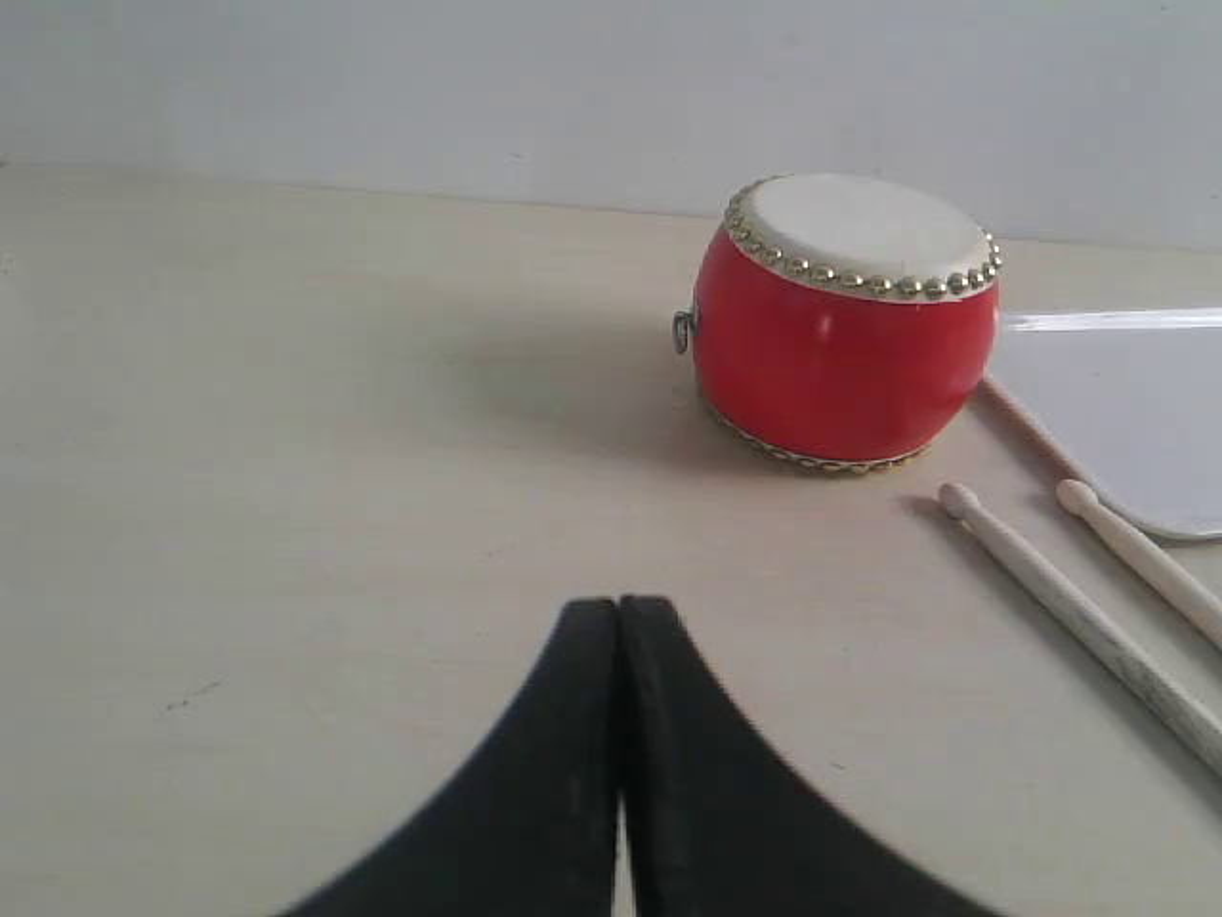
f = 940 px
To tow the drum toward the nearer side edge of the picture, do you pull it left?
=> no
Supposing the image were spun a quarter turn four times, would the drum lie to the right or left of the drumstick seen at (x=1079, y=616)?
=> left
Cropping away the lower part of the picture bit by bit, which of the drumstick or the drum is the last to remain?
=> the drum
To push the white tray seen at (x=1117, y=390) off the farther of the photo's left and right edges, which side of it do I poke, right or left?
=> right
